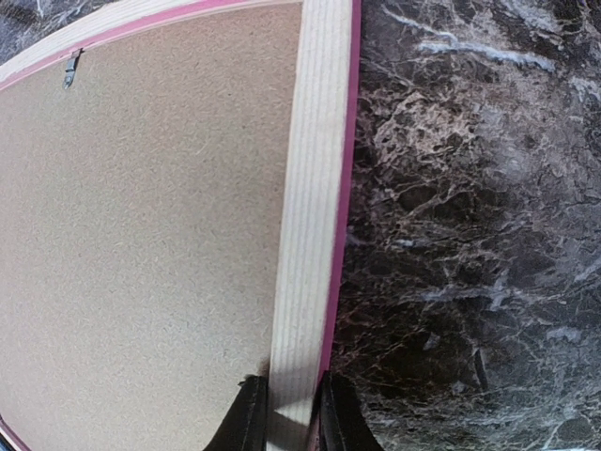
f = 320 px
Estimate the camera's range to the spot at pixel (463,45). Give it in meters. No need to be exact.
It's 0.08 m away.
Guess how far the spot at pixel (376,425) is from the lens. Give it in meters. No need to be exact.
0.10 m, roughly.
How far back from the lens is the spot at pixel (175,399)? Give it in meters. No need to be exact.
Estimated at 0.11 m.
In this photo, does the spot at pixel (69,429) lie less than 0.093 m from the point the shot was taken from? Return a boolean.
false
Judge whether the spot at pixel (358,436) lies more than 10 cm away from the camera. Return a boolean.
false
